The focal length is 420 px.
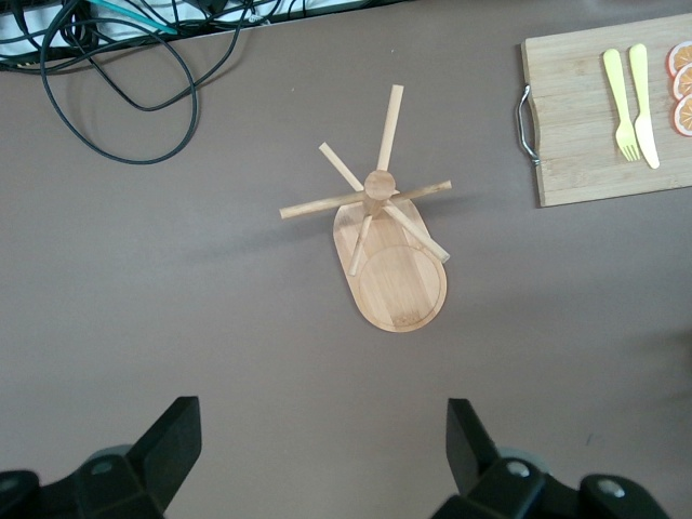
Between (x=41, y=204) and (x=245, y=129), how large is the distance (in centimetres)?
33.1

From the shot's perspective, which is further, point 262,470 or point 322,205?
point 262,470

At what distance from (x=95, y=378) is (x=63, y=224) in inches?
9.48

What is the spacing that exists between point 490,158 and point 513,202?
7.3 cm

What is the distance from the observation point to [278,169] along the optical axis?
0.619 metres

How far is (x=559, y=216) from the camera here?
614mm

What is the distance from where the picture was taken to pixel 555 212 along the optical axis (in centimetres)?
61.4

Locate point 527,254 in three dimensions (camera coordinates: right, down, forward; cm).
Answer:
(26.3, -1.4, 61.8)

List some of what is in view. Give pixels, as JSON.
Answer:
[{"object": "wooden mug tree", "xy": [378, 216]}]

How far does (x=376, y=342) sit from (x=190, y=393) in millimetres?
295

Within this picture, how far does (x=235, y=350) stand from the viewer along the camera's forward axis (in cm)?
63.3

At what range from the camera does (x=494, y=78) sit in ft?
1.989

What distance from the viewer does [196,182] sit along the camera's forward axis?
24.48 inches

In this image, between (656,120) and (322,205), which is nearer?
(322,205)

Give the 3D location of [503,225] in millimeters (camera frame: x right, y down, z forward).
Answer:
(227, -57, 617)

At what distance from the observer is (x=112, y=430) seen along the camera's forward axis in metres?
0.643

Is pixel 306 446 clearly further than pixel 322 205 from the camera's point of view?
Yes

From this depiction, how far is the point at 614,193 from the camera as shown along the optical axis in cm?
59.6
